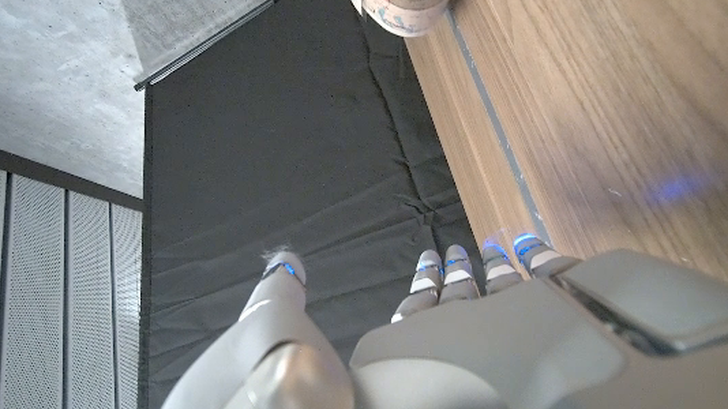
Operator: Camera-wise, the spot at (96, 25) or the spot at (625, 131), which is closer? Tell me briefly.
Robot: Going with the spot at (625, 131).
Operator: Measure the spot at (625, 131) to the spot at (96, 25), straight line. Tell me briefly.
Robot: About 1286 millimeters, straight-line.
Operator: Based on this photo, what's the distance between the spot at (389, 304) and the spot at (265, 2)? Tell me briefly.
Robot: About 931 millimeters.
Operator: I want the one farther from the camera, the spot at (11, 213) or the spot at (389, 304). Tell me briefly.
Robot: The spot at (11, 213), it's more distant.
Operator: What's the depth to the spot at (387, 34)? Tell me briefly.
Robot: 793 millimeters.
